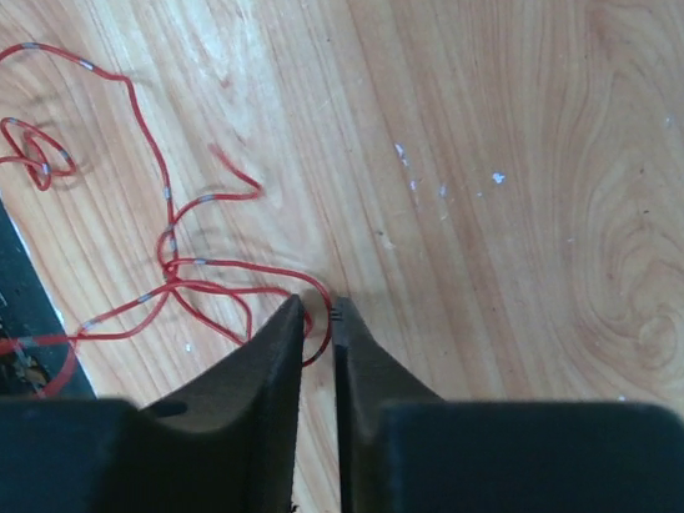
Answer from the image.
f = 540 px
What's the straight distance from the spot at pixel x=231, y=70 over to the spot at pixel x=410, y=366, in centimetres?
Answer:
Roughly 9.5 centimetres
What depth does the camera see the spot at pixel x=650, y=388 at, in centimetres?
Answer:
Roughly 14.5 centimetres
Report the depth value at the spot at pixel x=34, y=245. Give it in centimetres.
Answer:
Roughly 16.3 centimetres
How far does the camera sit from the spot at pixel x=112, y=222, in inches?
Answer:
Roughly 6.2 inches
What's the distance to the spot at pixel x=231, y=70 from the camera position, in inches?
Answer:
Roughly 5.5 inches
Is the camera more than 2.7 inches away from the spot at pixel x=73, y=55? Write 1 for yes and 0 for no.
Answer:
1
